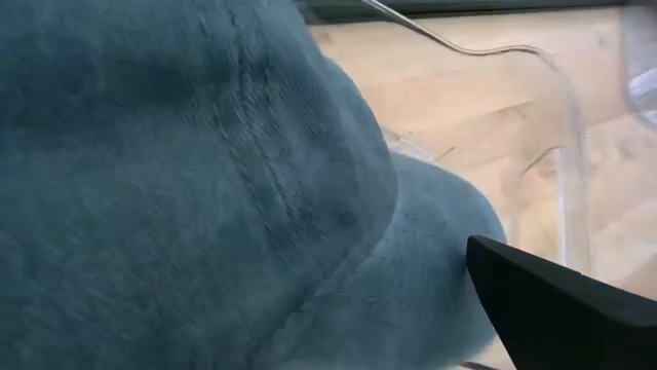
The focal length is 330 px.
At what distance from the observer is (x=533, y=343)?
77mm

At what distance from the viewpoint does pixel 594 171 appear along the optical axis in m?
0.34

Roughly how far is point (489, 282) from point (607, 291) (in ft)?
0.10

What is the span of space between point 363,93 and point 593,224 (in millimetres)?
252

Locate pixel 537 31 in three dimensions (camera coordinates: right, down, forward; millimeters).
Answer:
(248, -190, 397)

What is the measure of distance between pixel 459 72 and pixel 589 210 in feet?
0.60

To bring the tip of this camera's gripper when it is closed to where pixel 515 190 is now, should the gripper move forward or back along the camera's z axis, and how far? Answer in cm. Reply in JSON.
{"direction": "forward", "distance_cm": 18.5}

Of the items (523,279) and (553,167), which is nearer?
(523,279)

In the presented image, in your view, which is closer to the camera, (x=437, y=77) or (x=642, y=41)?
(x=437, y=77)

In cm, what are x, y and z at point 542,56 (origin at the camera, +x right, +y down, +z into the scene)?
(24.5, -15.4, 38.2)

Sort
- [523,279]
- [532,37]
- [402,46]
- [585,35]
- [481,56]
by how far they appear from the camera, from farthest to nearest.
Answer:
[585,35] > [532,37] > [481,56] > [402,46] > [523,279]

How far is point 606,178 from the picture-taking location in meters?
0.34

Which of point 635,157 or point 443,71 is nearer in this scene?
point 443,71

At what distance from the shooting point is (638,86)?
0.43 meters

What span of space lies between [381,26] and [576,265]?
27.6 centimetres

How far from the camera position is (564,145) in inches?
13.33

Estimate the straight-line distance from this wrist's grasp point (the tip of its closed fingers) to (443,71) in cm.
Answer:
26.4

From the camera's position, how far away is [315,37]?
0.913 feet

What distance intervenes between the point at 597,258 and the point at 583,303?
30.9 centimetres

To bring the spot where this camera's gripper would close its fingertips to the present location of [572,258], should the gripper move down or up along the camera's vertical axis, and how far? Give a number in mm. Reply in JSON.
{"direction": "down", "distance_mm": 42}

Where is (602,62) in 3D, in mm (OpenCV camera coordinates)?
(349, -164, 424)

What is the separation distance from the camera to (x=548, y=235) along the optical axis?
0.949 feet

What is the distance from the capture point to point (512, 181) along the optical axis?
297 millimetres

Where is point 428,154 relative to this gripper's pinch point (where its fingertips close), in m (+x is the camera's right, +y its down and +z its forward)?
(0.071, -0.048, 0.168)

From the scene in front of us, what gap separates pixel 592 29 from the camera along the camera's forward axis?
0.45 m

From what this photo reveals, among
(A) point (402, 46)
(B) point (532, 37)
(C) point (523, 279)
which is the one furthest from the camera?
(B) point (532, 37)

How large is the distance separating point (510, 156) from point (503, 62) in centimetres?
11.7
